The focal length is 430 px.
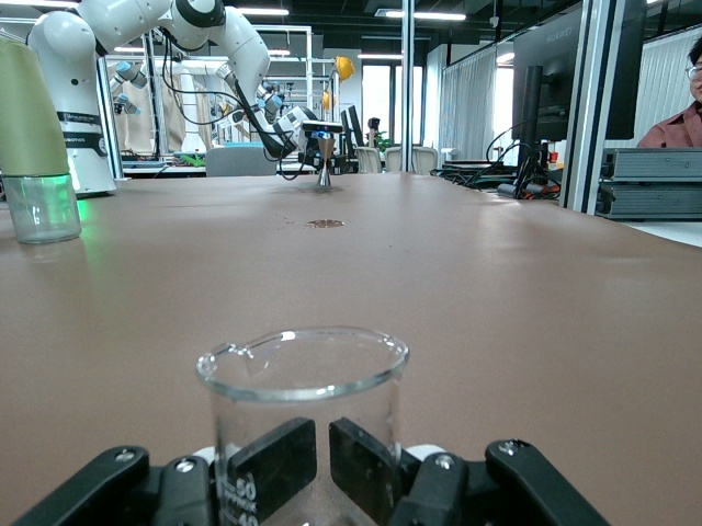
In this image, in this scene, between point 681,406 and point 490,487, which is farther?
point 681,406

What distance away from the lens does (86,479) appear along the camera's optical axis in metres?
0.084

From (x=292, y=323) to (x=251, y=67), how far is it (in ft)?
3.414

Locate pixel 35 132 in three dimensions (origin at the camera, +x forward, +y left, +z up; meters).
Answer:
(0.503, 0.380, 0.159)

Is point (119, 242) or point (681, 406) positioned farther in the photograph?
point (119, 242)

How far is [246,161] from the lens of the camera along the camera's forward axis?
2603 millimetres

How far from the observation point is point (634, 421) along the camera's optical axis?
18.7cm

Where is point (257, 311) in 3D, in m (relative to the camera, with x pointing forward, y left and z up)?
(0.316, 0.072, -0.035)

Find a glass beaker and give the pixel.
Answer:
(302,421)

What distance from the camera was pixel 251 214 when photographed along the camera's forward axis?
766mm

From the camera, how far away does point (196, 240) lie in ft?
1.833

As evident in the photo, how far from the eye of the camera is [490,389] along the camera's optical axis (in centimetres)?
21.3

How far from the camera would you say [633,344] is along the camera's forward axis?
0.259 metres

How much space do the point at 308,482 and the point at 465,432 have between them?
0.106 meters

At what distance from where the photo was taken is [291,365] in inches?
5.19

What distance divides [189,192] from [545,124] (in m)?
1.020

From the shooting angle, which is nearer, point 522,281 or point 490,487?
point 490,487

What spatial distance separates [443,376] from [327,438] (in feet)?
0.468
